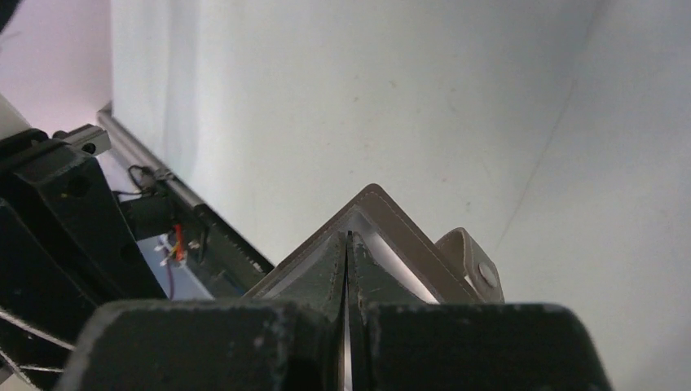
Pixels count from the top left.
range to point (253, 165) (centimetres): 40
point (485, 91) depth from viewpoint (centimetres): 23
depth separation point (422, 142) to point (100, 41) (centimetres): 36
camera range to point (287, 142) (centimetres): 36
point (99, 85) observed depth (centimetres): 66
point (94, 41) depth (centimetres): 62
